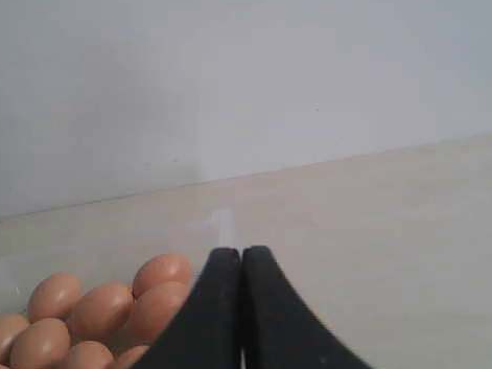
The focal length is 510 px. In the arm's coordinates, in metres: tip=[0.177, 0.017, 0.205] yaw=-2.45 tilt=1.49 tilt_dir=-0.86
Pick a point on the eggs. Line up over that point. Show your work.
Eggs: pixel (100, 307)
Where the gripper would land: below the image
Offset right in the image ≈ -0.150 m
Offset up in the image ≈ 0.244 m
Image right, in the arm's axes = (cos(yaw), sin(yaw)) = (cos(-2.45), sin(-2.45)) = (-0.770, -0.638)
Image up, in the arm's axes = (-sin(yaw), cos(yaw)) = (0.638, -0.770)
Move = offset right · image right + offset up · image up = -0.150 · (-0.770, -0.638) + 0.244 · (0.638, -0.770) = (0.271, -0.092) m
Goal = tip + move = (0.177, 0.017) + (0.271, -0.092) = (0.448, -0.075) m
Length of the move = √(0.271² + (-0.092)²) = 0.286 m
Lined up before the move (within 0.02 m)? 0.286 ≥ 0.02, so no
